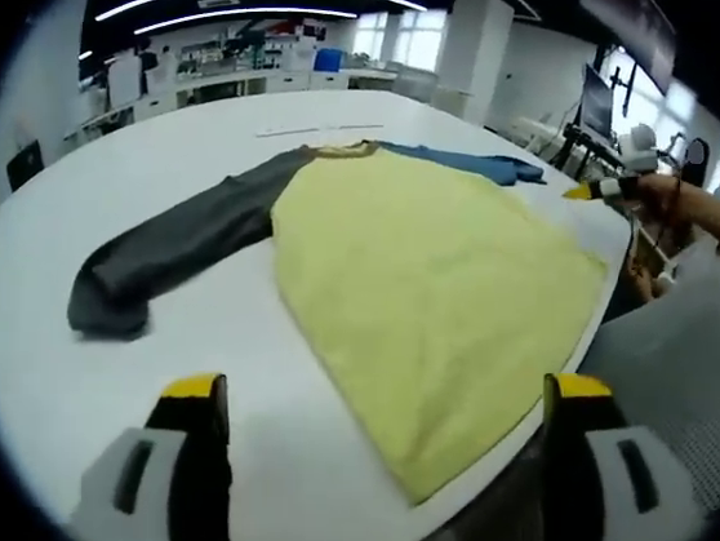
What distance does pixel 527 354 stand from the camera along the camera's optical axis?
0.169m

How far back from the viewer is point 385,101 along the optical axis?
2.808 ft

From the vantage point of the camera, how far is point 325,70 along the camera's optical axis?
206.5 cm

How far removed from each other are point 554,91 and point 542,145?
8.004ft

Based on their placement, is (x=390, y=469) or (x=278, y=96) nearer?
(x=390, y=469)

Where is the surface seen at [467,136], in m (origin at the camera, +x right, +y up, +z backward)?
(0.288, 0.367, -0.634)

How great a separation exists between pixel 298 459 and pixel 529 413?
0.146 metres

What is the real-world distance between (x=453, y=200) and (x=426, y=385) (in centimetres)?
24.8

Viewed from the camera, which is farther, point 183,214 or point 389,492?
point 183,214

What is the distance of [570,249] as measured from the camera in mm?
286

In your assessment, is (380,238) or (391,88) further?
(391,88)

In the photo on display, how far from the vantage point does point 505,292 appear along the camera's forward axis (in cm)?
21.5

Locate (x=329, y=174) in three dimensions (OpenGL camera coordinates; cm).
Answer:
(-4.1, 12.5, -34.0)

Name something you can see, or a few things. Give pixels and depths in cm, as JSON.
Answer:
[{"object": "dark grey sleeve", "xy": [164, 251], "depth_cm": 20.8}, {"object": "blue sleeve", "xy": [474, 162], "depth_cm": 44.7}, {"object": "white table", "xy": [216, 115], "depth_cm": 61.1}]

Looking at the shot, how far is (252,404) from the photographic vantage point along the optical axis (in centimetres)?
13.7

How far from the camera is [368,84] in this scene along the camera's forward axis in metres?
2.766

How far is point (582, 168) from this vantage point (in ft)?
4.356

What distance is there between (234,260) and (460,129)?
72.1 centimetres
